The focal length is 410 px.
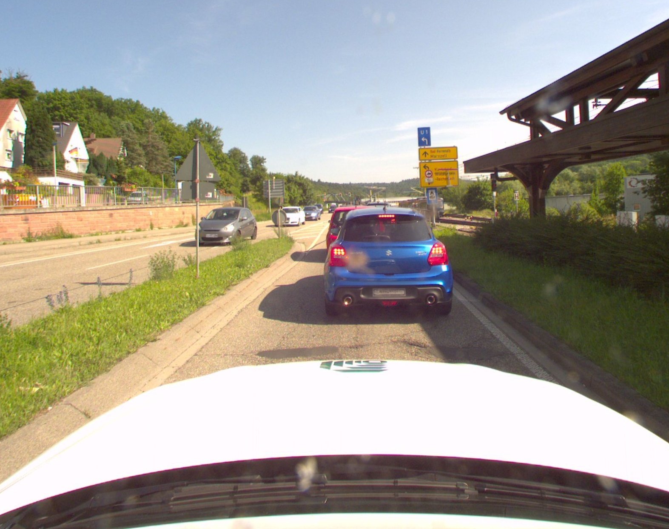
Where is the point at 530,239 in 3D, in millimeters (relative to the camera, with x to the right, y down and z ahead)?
(4137, -542, 8574)

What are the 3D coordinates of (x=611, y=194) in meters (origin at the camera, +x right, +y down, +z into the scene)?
(41.70, -10.36, 59.92)

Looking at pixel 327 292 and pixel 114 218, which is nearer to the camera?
pixel 327 292

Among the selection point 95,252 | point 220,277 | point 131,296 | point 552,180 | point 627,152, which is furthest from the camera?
point 95,252

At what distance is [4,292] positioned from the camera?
8062 mm

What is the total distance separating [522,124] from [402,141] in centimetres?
718

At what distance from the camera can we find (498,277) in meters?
7.03

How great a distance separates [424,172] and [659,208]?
23.3 metres

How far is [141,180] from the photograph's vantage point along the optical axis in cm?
6552

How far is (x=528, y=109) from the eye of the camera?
12.0 m

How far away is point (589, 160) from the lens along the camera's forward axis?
38.8 feet

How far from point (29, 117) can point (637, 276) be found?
213ft

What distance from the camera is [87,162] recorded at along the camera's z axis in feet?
228

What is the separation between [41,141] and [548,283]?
61.6m

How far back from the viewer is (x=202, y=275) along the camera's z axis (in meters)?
7.88

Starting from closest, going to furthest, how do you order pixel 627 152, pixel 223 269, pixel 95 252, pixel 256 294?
pixel 256 294 → pixel 223 269 → pixel 627 152 → pixel 95 252

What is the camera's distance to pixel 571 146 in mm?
7996

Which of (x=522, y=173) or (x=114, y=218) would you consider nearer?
(x=522, y=173)

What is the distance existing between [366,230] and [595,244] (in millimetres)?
3708

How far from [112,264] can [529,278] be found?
10363 millimetres

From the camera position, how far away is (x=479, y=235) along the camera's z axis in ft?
37.3

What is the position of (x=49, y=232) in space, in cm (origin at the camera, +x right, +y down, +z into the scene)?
(-1258, -150, 1864)

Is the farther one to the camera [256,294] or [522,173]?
[522,173]
